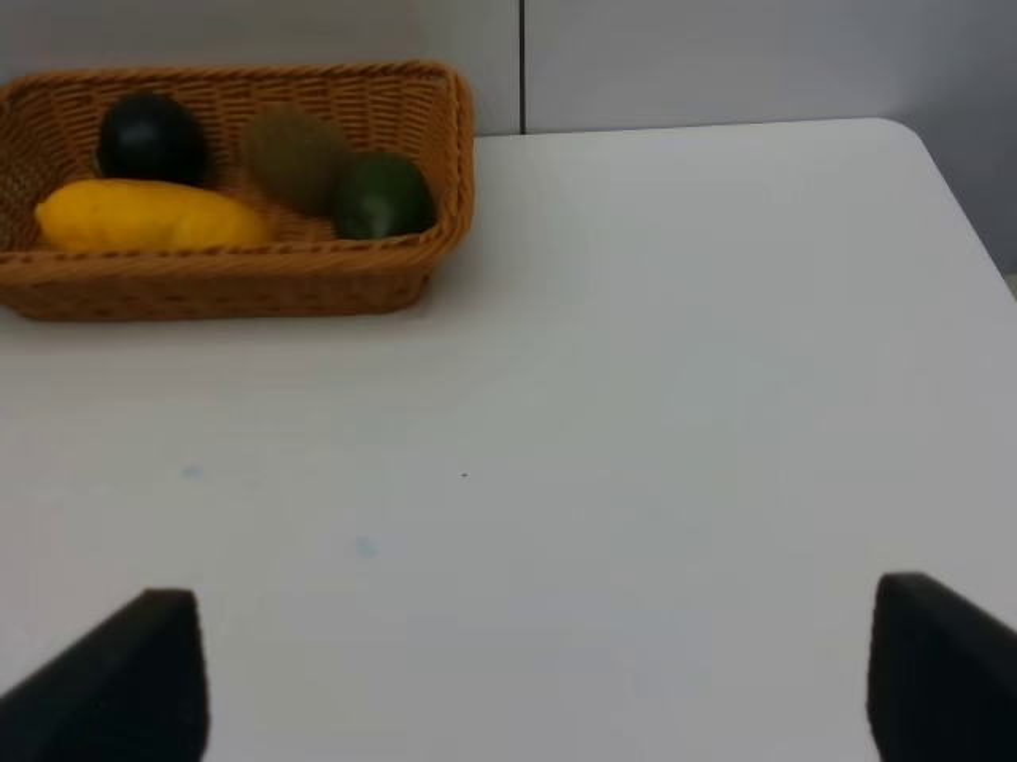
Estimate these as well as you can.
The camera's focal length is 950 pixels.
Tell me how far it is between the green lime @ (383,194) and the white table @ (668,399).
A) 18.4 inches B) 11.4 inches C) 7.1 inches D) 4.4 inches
C
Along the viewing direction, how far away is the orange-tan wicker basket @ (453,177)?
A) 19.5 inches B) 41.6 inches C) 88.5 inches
A
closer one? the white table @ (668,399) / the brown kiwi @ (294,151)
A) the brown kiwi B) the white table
B
